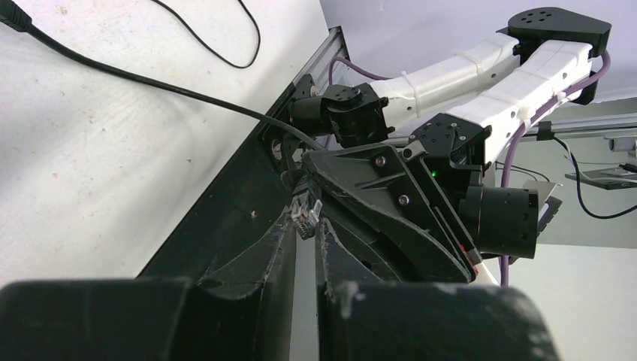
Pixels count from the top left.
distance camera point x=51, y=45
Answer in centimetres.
23.1 cm.

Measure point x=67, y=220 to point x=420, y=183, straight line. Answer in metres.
0.257 m.

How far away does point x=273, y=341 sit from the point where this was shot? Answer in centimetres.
6.6 cm.

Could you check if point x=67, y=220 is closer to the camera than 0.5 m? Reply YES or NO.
YES.

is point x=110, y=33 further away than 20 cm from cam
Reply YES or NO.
YES.

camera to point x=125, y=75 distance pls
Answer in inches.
10.9 in.

